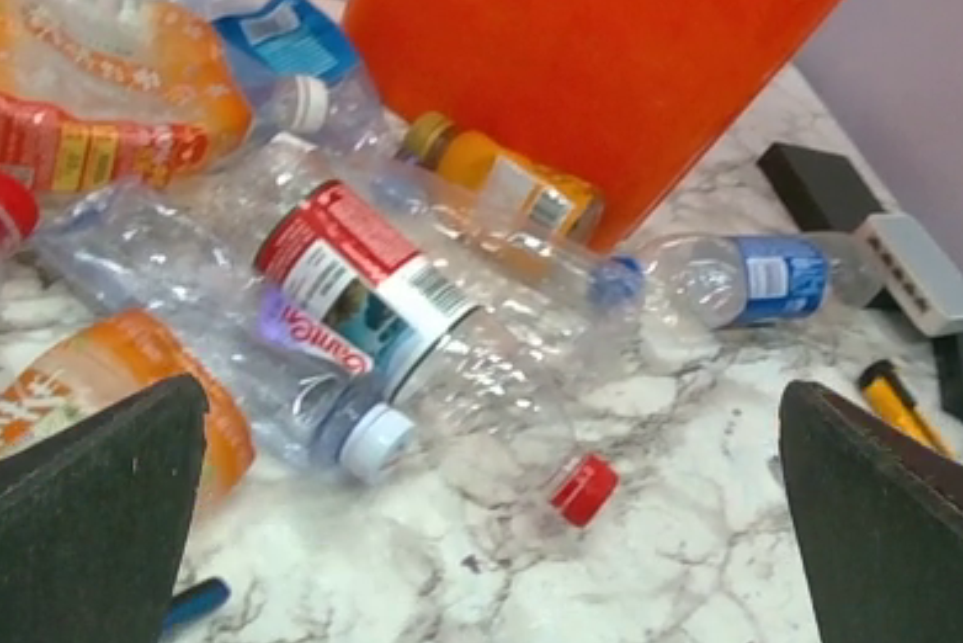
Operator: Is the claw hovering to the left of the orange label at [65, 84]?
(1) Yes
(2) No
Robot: 2
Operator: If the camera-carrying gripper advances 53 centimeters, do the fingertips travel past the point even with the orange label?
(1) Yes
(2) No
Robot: 1
